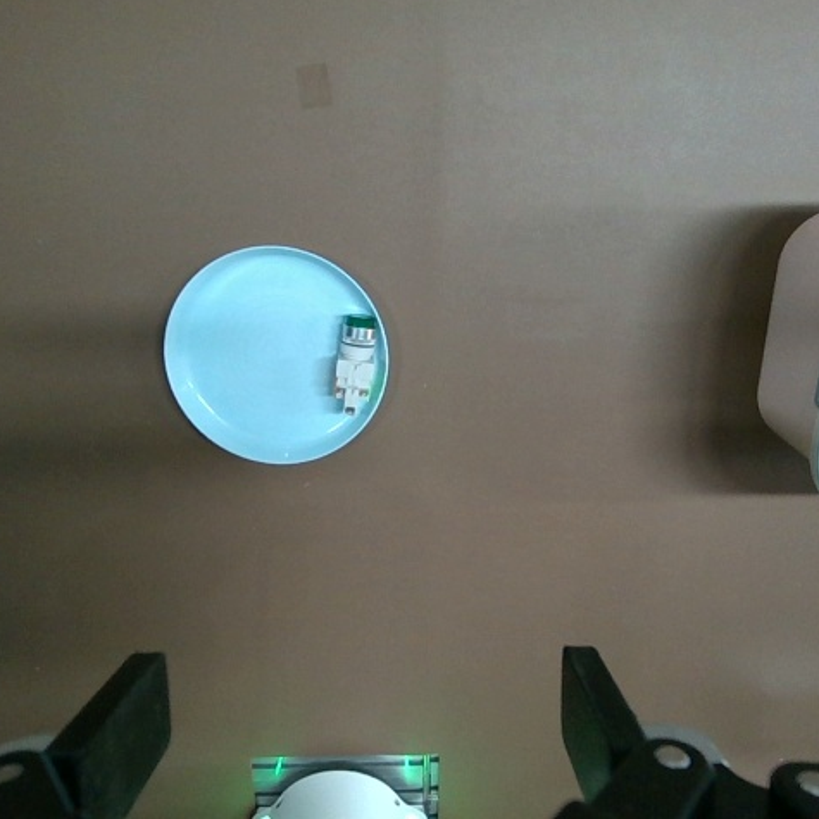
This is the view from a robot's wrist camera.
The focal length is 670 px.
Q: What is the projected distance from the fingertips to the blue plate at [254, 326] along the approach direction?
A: 0.405 meters
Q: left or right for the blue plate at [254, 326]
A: left
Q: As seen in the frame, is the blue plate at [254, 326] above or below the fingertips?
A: above
